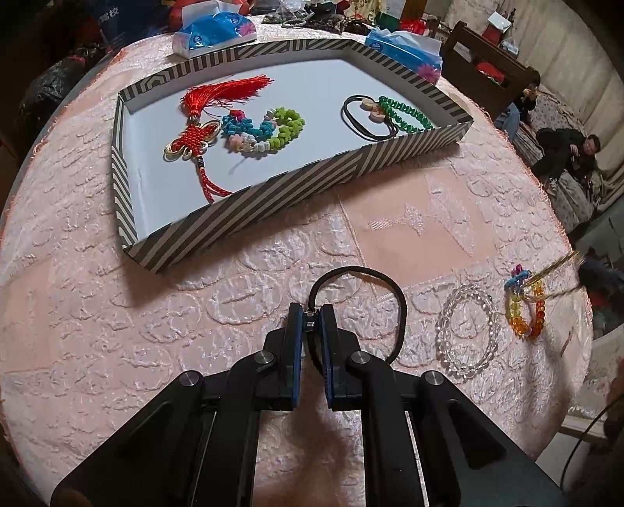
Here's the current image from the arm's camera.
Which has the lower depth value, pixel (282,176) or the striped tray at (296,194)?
Pixel (282,176).
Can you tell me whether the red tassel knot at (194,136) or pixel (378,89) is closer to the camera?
The red tassel knot at (194,136).
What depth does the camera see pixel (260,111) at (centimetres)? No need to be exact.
19 cm.
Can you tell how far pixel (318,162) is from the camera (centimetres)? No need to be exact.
12 cm.
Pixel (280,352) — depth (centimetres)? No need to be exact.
8 cm.
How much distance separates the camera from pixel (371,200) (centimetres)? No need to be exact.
16 cm.
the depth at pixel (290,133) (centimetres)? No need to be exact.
17 cm.
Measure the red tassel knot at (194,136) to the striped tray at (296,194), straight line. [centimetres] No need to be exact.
11 cm.
